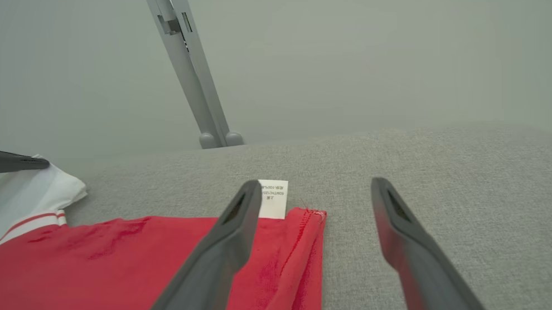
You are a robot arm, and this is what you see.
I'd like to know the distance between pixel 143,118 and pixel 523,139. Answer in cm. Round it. about 75 cm
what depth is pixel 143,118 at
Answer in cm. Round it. about 72 cm
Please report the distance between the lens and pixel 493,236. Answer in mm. about 184 mm
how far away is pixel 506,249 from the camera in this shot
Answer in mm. about 174 mm
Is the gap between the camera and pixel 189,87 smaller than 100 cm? yes
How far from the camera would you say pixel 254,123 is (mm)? about 685 mm
